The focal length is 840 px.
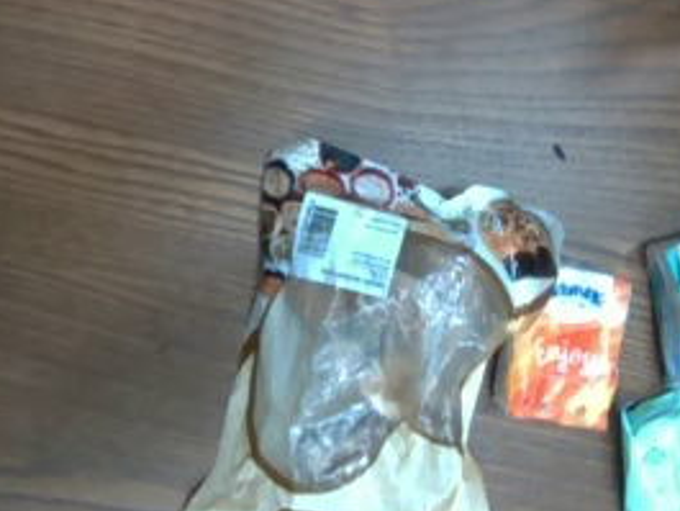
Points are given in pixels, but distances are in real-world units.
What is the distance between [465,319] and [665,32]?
18.7cm

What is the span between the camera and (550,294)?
388mm

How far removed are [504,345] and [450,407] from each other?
41 mm

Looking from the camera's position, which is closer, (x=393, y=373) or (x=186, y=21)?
(x=393, y=373)

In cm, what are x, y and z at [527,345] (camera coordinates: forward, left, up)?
(39.4, -8.8, -4.2)

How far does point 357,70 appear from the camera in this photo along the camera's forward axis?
16.14 inches

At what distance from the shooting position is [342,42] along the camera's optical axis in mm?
409

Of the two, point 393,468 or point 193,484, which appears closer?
point 393,468

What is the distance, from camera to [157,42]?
401 millimetres

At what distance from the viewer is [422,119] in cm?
41.3

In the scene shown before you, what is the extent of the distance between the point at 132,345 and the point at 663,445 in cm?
26.2

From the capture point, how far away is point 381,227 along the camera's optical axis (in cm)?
37.9

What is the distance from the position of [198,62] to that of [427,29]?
0.114 metres

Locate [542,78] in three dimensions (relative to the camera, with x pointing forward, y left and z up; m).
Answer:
(0.418, -0.103, 0.090)

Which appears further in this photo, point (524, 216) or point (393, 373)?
point (524, 216)

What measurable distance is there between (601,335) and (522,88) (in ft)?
0.419

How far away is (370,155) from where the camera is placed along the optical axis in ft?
1.351

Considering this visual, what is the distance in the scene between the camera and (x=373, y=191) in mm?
387

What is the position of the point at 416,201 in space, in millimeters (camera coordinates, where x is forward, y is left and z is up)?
(384, -35, 25)

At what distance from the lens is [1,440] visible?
40.1cm

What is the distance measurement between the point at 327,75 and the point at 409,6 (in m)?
0.054
